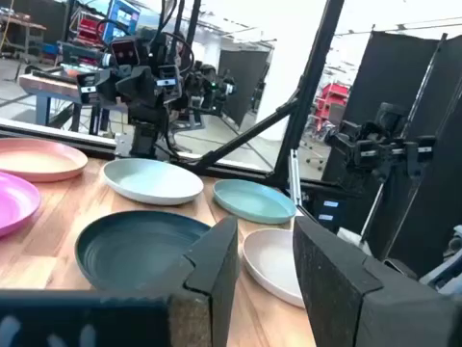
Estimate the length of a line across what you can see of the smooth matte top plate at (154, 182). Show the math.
Physical size ≈ 18.7 cm
Opposite edges: (104, 173), (201, 190)
Size in the image = sqrt((201 - 104)^2 + (190 - 173)^2) = 98 px
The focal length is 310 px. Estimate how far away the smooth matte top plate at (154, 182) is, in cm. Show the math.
Distance = focal length * physical size / size in the image = 310 * 18.7 / 98 = 59.2 cm
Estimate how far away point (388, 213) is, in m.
2.19
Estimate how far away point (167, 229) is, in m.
0.46
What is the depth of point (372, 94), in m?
2.29
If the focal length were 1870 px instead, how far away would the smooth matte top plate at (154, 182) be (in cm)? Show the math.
Distance = focal length * physical size / size in the image = 1870 * 18.7 / 98 = 356.8 cm
